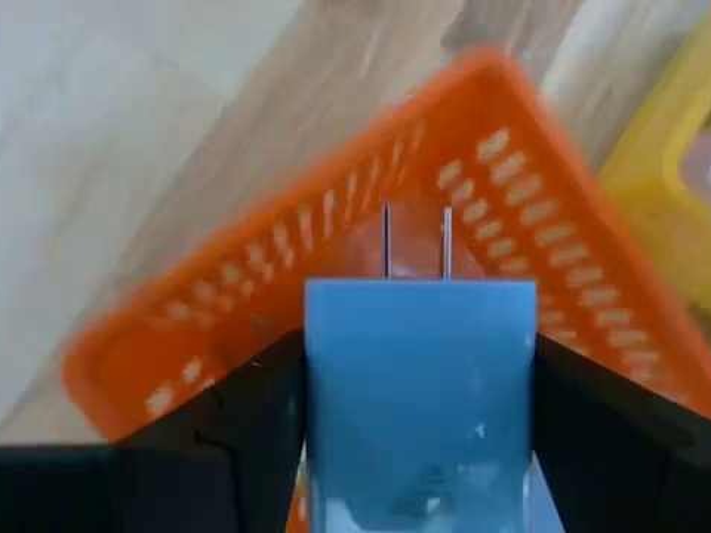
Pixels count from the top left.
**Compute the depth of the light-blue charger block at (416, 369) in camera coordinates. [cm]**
8.8cm

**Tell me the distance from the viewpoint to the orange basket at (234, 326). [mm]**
142mm

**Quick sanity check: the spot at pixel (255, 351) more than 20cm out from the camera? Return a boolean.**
false

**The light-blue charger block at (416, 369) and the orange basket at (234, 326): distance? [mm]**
72mm

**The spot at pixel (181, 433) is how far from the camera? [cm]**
6.2cm

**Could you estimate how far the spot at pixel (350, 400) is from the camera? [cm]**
8.9cm

